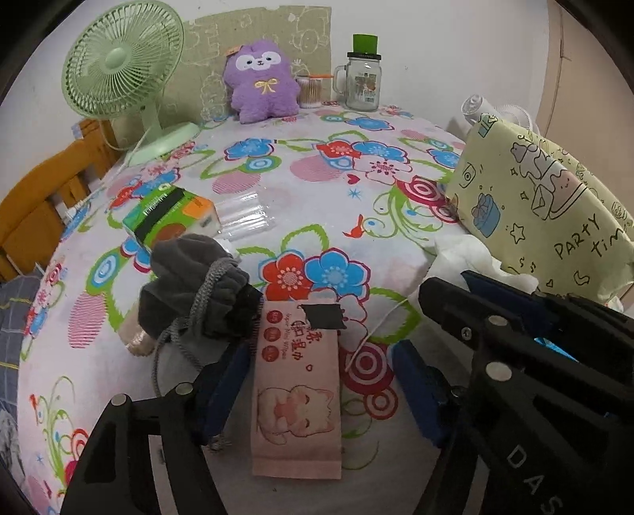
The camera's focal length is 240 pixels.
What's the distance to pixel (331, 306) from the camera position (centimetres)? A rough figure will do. 13 cm
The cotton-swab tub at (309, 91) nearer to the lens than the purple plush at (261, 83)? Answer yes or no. no
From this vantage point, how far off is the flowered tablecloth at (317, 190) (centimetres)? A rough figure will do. 21 cm
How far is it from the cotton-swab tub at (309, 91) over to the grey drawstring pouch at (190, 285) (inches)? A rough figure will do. 20 in
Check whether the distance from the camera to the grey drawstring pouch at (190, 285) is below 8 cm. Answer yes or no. no
